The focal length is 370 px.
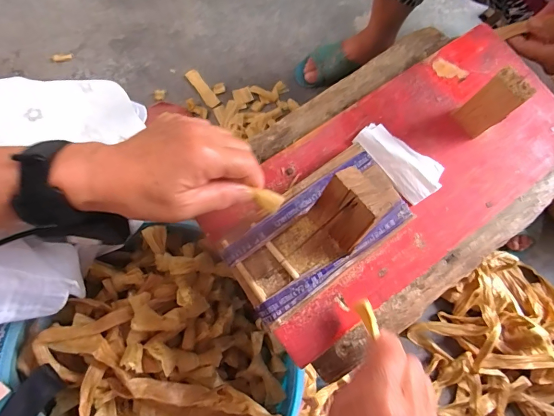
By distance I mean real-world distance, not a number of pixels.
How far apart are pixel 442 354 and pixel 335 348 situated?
510 mm

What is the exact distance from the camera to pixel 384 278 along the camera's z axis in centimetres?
33.6

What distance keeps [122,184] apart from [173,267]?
0.162 meters

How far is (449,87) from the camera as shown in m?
0.389

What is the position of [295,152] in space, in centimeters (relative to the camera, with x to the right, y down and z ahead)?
(1.7, -5.3, 35.7)

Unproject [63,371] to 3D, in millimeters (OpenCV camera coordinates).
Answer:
(-219, 168, 383)

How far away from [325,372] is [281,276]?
0.311 ft

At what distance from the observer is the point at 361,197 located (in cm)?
25.7

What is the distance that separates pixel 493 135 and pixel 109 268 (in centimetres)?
44.0

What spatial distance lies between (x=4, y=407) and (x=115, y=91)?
33.0cm

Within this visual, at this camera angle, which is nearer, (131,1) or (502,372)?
(502,372)

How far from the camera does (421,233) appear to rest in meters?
0.347

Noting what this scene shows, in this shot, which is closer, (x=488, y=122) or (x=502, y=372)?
(x=488, y=122)

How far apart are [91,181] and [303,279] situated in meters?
0.175

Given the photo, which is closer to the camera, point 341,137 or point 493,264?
point 341,137

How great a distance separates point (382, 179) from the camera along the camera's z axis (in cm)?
34.1

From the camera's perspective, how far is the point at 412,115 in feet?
1.236

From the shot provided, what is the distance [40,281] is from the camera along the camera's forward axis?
34.8cm

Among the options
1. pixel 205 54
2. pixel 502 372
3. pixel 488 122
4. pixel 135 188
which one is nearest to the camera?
pixel 135 188

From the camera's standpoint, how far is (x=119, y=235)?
0.315m

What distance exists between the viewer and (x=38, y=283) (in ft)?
1.141

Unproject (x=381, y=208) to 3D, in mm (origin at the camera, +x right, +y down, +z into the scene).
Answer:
(72, 0, 257)

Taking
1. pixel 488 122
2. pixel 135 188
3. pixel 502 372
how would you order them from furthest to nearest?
pixel 502 372, pixel 488 122, pixel 135 188
